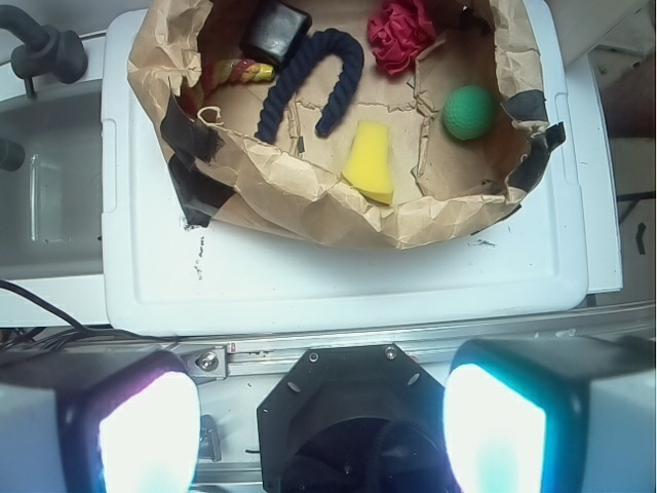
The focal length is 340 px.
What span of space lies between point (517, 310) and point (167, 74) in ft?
1.00

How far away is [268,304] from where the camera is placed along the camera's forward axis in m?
0.28

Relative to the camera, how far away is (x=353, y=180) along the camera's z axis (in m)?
0.26

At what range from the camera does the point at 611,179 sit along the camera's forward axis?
0.28 metres

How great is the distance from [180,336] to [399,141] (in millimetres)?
247

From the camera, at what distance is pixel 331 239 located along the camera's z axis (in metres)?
0.20

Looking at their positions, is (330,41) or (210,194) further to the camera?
(330,41)

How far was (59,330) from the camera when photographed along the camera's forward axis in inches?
11.06

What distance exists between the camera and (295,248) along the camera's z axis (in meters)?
0.28

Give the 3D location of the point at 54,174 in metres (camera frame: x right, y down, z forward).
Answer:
(-0.230, -0.069, 0.288)

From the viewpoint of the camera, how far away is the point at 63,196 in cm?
28.7

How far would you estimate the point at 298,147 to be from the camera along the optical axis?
28.5 centimetres

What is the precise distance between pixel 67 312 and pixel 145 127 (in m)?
0.17

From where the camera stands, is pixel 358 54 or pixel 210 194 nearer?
pixel 210 194

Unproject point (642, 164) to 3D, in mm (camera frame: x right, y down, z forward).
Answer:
(309, -81, 283)

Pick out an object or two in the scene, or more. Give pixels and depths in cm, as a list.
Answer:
- green sponge [468, 113]: 25.2 cm
- white lid [308, 278]: 27.8 cm

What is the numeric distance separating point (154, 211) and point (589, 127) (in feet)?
1.27

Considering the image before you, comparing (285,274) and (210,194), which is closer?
(210,194)
